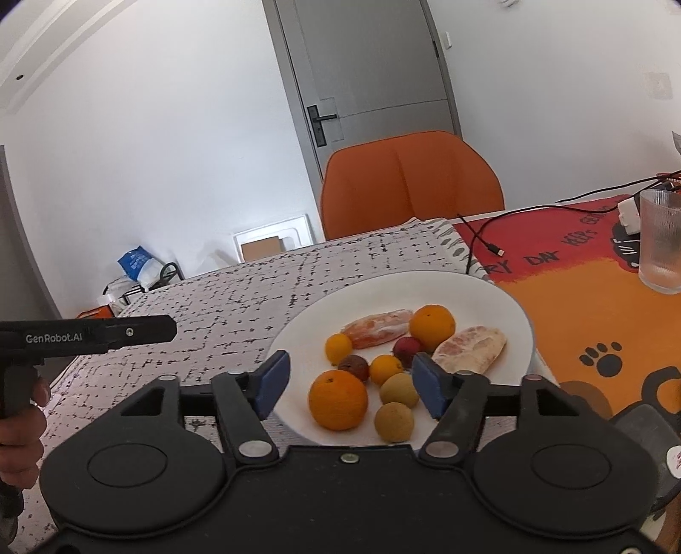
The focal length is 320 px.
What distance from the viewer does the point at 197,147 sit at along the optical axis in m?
1.588

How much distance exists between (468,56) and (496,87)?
27.1 centimetres

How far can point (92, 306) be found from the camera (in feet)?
6.578

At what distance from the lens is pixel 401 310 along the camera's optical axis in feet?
0.942

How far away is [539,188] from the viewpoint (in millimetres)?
959

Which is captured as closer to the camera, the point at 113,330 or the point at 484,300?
the point at 113,330

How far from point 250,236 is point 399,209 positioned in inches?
48.36

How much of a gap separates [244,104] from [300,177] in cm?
54.4

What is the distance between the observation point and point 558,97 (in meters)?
0.659

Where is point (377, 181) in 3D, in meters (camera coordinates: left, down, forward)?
(-0.072, -0.257, 0.787)

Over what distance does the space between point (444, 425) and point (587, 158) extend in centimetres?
92.3

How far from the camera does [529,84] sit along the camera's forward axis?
773 mm

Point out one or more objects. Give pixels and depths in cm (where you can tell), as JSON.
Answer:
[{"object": "orange mat", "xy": [596, 307], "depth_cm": 24.8}, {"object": "dark brown fruit", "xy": [354, 368]}, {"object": "white plate", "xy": [490, 307], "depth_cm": 24.6}, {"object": "large orange", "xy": [337, 399], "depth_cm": 19.1}]

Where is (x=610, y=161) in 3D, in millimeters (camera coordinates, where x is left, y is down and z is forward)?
(-644, -297, 542)

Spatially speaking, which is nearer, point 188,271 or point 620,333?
point 620,333

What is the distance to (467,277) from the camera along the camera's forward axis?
0.278 m

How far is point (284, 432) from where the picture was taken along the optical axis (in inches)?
8.56

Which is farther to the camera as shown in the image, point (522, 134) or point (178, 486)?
point (522, 134)
